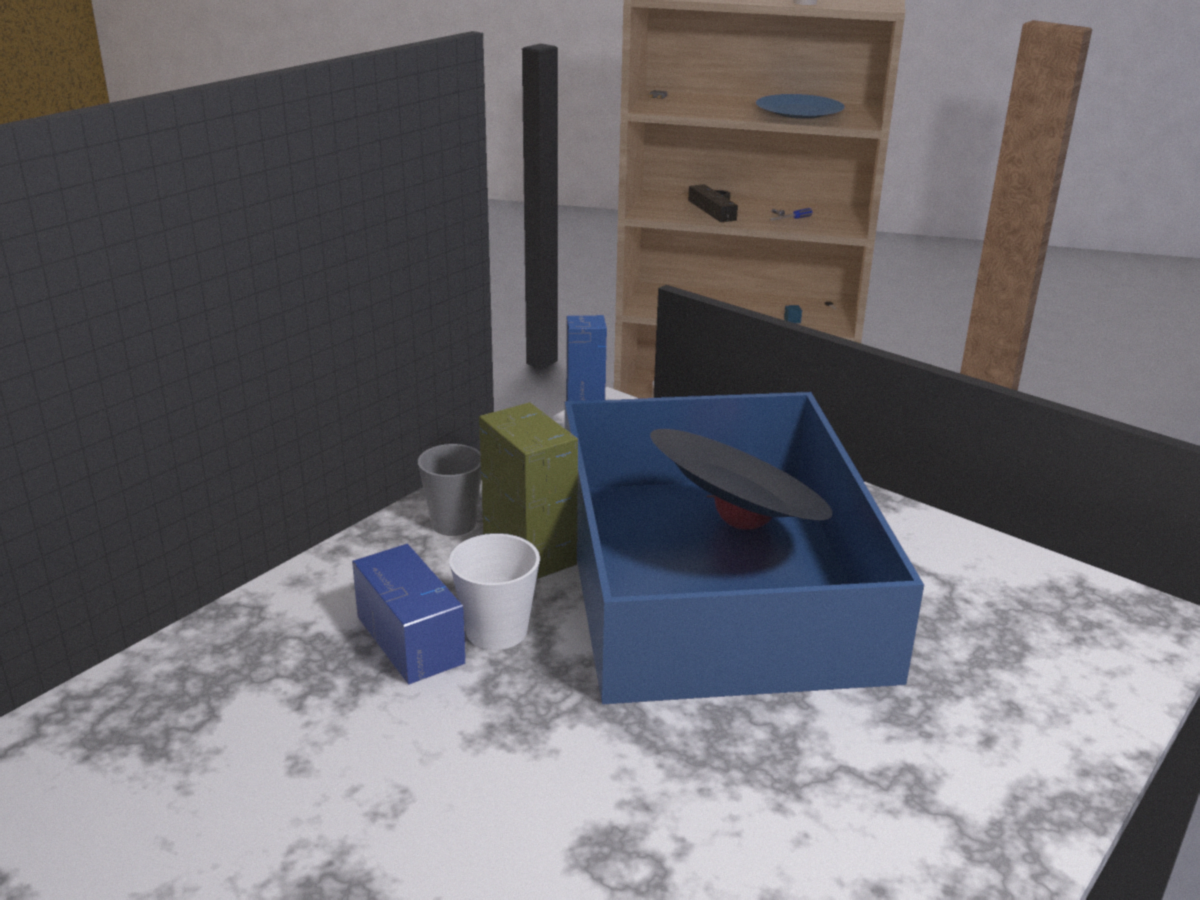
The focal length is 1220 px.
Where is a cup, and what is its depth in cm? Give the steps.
Location: (451, 491)
Endpoints: (449, 444), (449, 535)
Apparent span = 535 - 444 = 91 px
Actual span ≈ 10.6 cm
Distance = focal length × actual span / apparent span = 1220 × 10.6 / 91 = 142.1 cm
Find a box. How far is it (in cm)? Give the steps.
Location: (409, 613)
Endpoints: (368, 555), (452, 668)
Apparent span = √((452 - 368)² + (668 - 555)²) = 141 px
Actual span ≈ 14.6 cm
Distance = focal length × actual span / apparent span = 1220 × 14.6 / 141 = 126.3 cm
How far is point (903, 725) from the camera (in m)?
1.14
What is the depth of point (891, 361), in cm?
159.4
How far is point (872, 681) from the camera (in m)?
1.18
